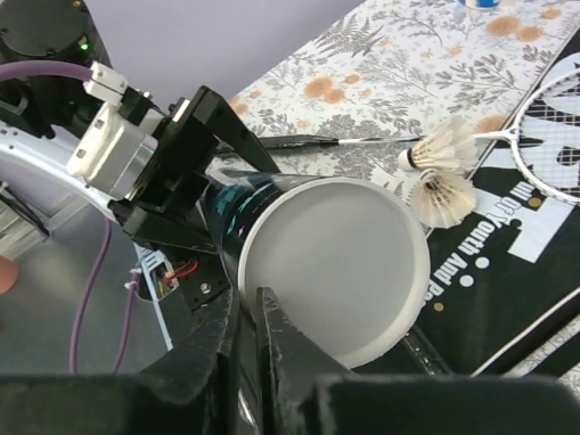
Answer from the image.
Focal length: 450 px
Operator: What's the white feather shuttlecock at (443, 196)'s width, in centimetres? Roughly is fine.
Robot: From the image, the width of the white feather shuttlecock at (443, 196) is estimated at 7 cm.
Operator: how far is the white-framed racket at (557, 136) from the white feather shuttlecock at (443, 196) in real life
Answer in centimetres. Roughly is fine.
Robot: The 3D distance between the white feather shuttlecock at (443, 196) and the white-framed racket at (557, 136) comes to 14 cm.
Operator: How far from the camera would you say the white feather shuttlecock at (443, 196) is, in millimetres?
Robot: The white feather shuttlecock at (443, 196) lies at roughly 473 mm from the camera.
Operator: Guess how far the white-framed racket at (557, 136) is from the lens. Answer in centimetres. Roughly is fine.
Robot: In camera coordinates, the white-framed racket at (557, 136) has a depth of 48 cm.
